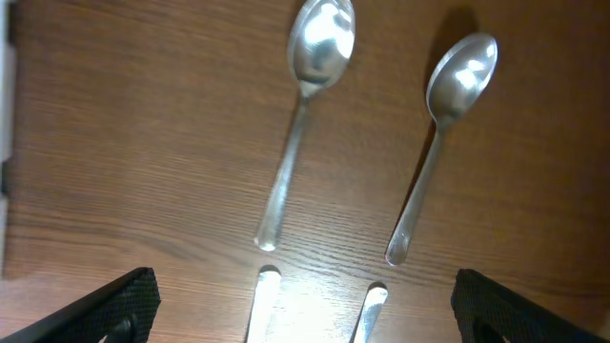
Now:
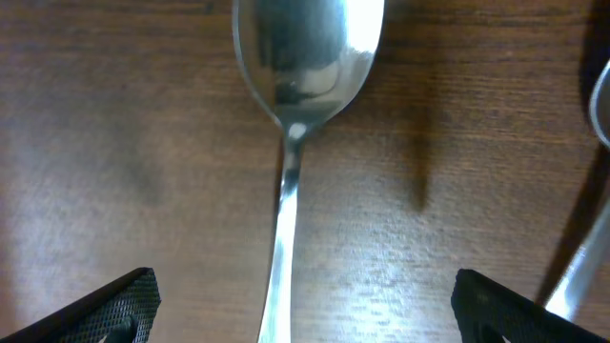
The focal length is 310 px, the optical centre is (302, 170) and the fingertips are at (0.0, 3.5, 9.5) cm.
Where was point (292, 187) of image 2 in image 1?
[302, 124]
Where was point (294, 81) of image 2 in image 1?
[315, 63]
